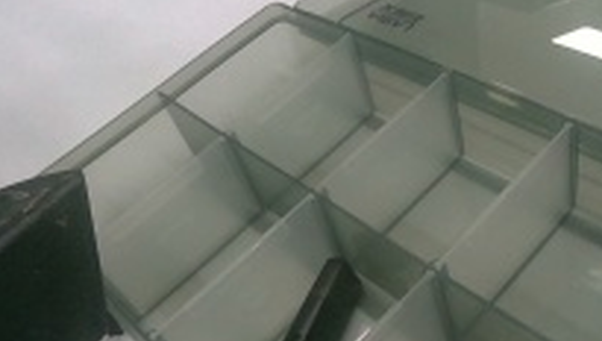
**Taking depth into account, what's the distance between the spot at [186, 316] and the spot at [497, 4]?**
about 210 millimeters

**Depth-wise, the spot at [186, 316] or the spot at [497, 4]: which comes first?**
the spot at [186, 316]

**How much farther into the scene does the spot at [86, 22] lie than the spot at [339, 339]?**
about 209 millimeters

**Distance of the spot at [251, 268] from the lens?**
about 190 millimeters

**Give me the depth of the spot at [392, 213].**
about 227 millimeters

**The spot at [347, 283] is how far from the camera?**
about 207 millimeters

**How far is the spot at [392, 213] located from the spot at [86, 22]?**
about 268 millimeters

**what is distance between the spot at [251, 268] and the spot at [347, 283]**
about 35 millimeters

